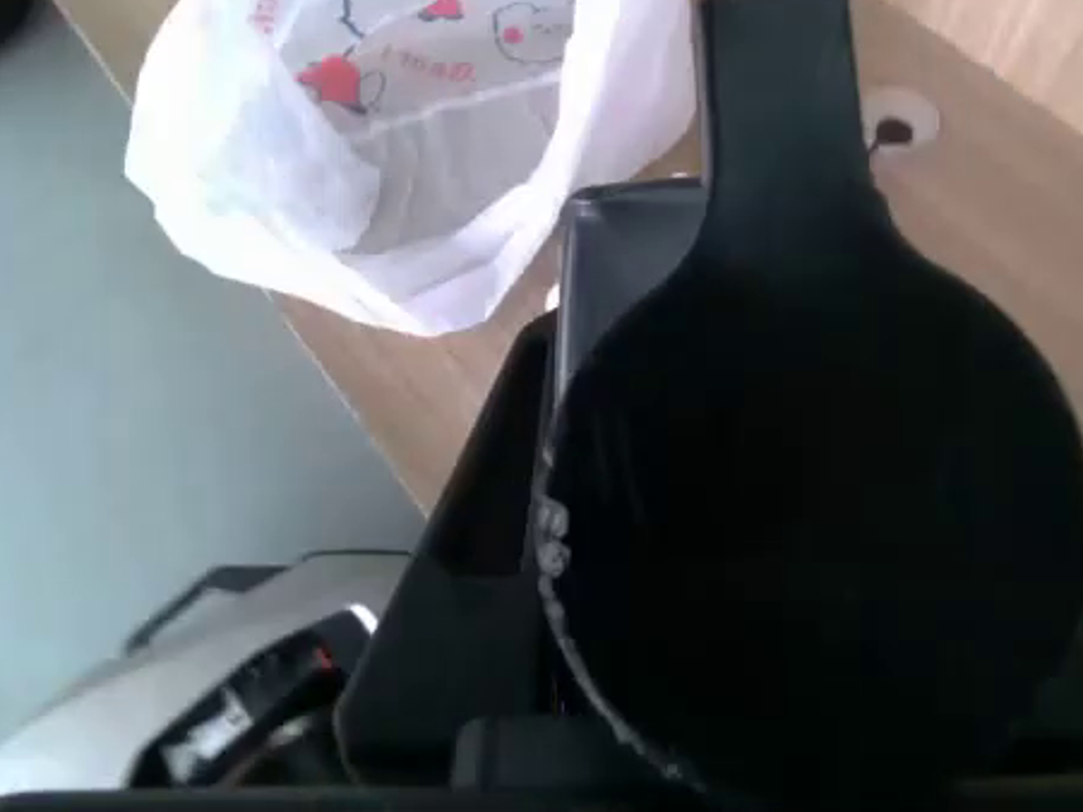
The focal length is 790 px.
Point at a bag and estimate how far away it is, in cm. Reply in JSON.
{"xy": [397, 90], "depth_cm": 55.4}
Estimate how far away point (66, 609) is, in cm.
111.1
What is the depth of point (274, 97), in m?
0.465
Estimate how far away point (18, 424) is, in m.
1.250
